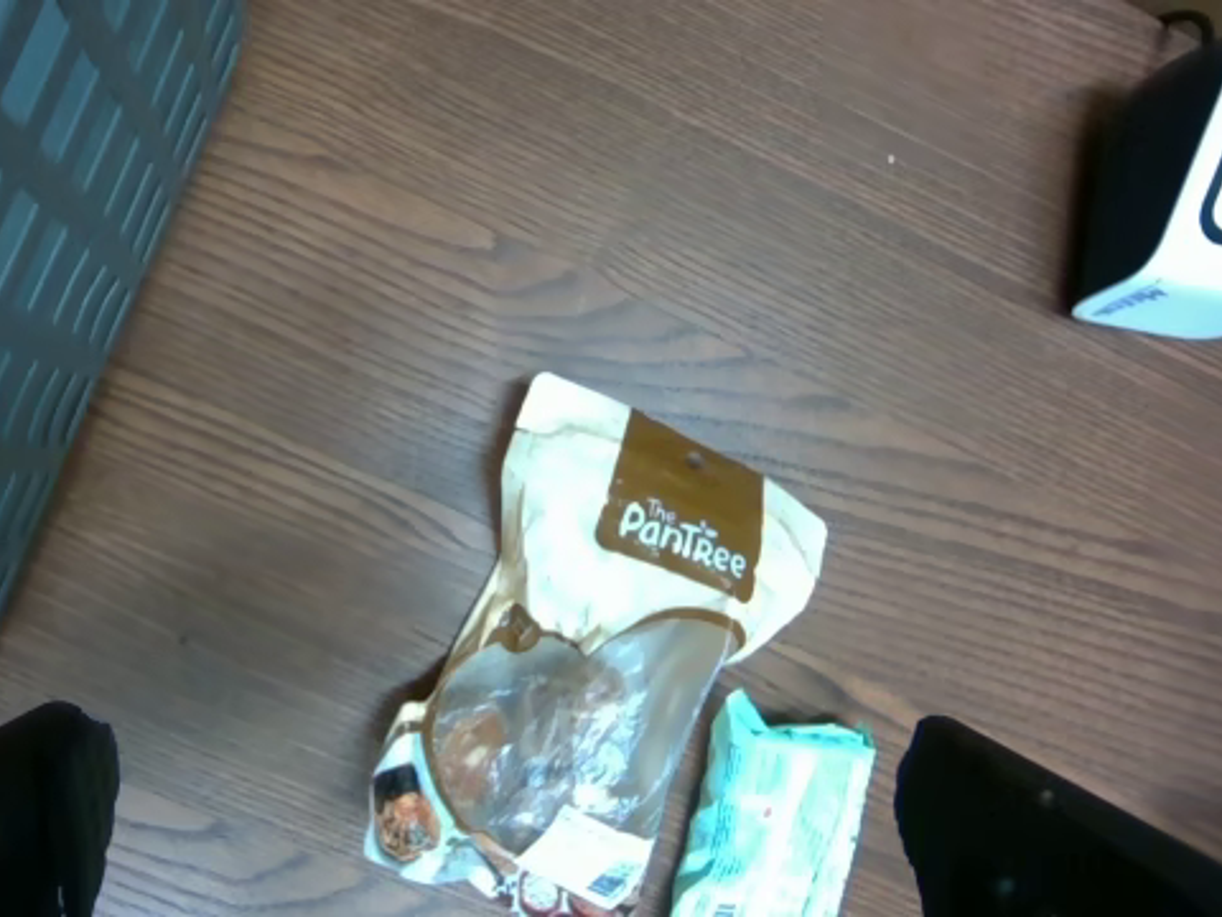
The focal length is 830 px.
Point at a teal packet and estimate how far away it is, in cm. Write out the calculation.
Location: (770, 849)
Endpoints: (700, 801), (856, 839)
Apparent size = √((856 - 700)² + (839 - 801)²) = 161 px
Actual size ≈ 7.2 cm
Distance from the camera = focal length · actual size / apparent size = 830 · 7.2 / 161 = 37.1 cm
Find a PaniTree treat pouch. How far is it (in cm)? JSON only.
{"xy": [658, 564], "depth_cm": 33.2}
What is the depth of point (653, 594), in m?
0.334
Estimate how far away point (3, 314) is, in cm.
22.3
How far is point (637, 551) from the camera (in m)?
0.332
